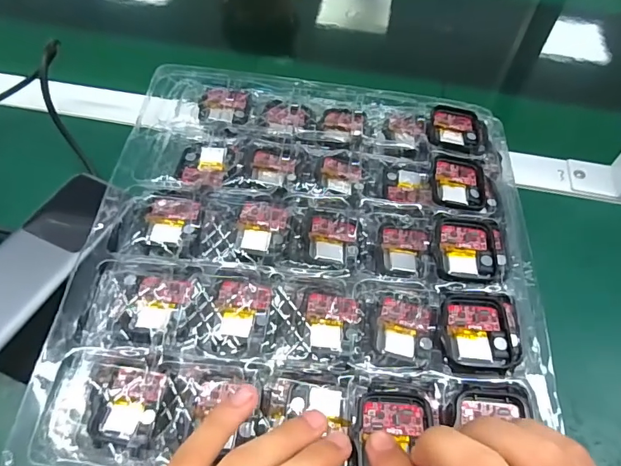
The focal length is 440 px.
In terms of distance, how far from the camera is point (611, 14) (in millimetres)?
629

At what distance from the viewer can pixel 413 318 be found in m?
0.26

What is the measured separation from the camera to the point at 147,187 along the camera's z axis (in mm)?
305

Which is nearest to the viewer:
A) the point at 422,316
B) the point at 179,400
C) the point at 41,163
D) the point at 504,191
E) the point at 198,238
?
the point at 179,400

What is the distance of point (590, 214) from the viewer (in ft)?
1.24

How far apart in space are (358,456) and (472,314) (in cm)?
10.2

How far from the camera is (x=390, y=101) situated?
35.5cm

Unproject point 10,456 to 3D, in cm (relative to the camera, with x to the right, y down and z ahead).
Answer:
(-13.8, 10.3, 21.3)

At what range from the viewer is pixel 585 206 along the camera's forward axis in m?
0.39

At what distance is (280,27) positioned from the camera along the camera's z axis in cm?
116.1

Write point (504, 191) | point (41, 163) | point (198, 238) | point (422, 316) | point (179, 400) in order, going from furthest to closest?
point (41, 163) → point (504, 191) → point (198, 238) → point (422, 316) → point (179, 400)

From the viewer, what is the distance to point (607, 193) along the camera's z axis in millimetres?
383

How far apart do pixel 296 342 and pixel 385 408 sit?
59 mm

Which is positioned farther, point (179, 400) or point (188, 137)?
point (188, 137)

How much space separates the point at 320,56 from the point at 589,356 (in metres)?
1.05

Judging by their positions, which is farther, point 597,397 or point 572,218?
point 572,218

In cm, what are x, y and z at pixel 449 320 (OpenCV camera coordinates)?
(8.0, 5.0, 24.9)

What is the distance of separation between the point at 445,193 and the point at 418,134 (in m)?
0.06

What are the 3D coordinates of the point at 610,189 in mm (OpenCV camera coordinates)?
(270, -39, 384)

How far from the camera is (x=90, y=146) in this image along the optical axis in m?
0.38

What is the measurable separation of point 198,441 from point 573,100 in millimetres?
773

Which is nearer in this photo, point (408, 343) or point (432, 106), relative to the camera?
point (408, 343)
